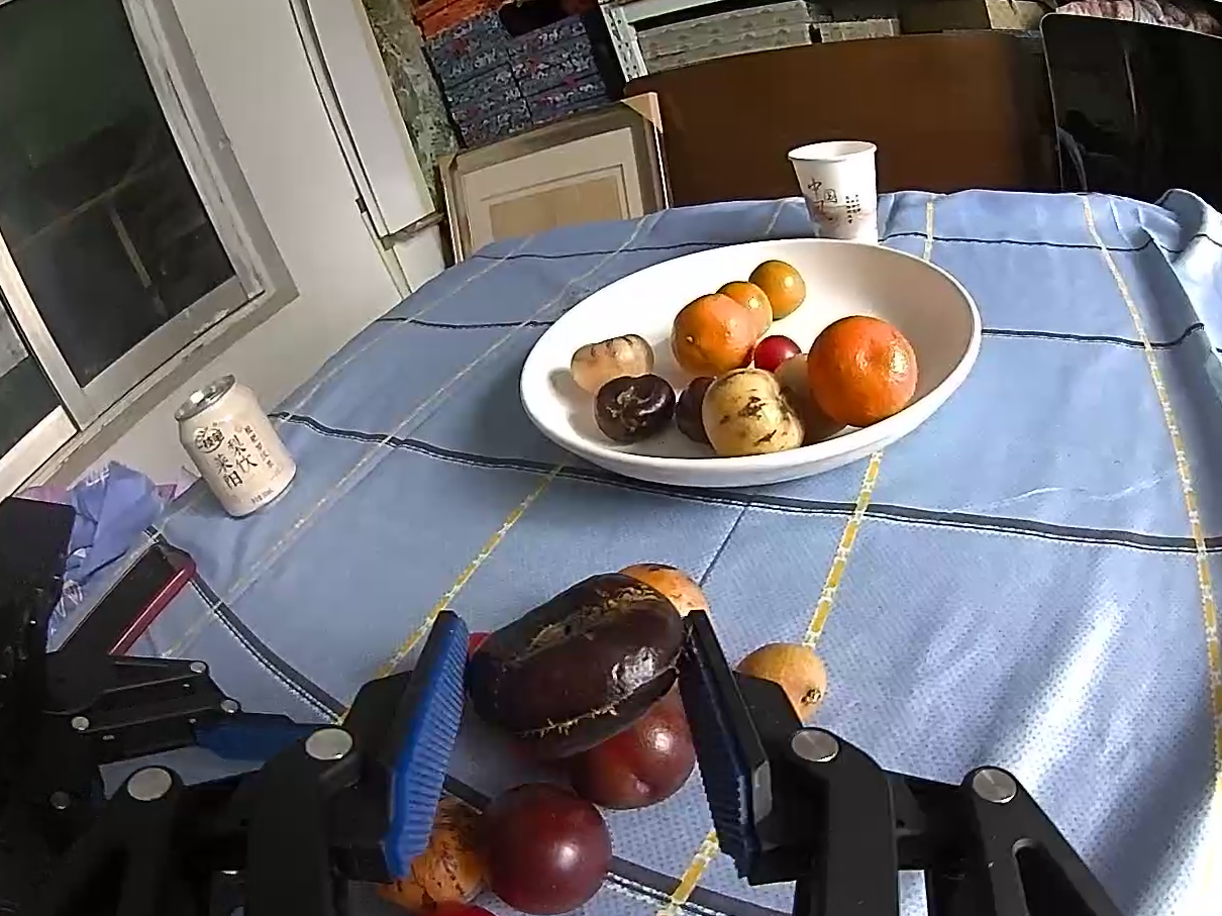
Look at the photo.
**Question:** Adding atmospheric haze in post, where far objects fade toward gray, which of the paper cup or the dark oval fruit at 577,679 would fade more toward gray?
(A) the paper cup
(B) the dark oval fruit
**Answer:** (A) the paper cup

**Question:** Suppose the dark oval fruit at 577,679 and the paper cup swapped spots. In the image, which side of the paper cup would the dark oval fruit at 577,679 then be on: left or right?
(A) left
(B) right
**Answer:** (B) right

**Question:** A crop window starts centred on the image; to bring it closer to the paper cup, should it slide right or left?
(A) right
(B) left
**Answer:** (A) right

**Question:** Reading the picture downward from its upper edge, which comes last, the paper cup or the dark oval fruit at 577,679?
(A) the paper cup
(B) the dark oval fruit
**Answer:** (B) the dark oval fruit

